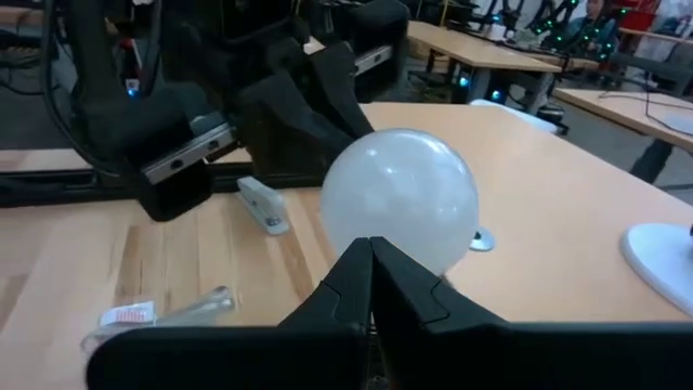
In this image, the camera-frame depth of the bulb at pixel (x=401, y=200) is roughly 12.0 cm.
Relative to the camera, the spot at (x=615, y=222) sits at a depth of 68.5 cm.
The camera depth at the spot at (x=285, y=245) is 50.9 cm.
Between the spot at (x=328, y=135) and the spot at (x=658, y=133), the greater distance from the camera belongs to the spot at (x=658, y=133).
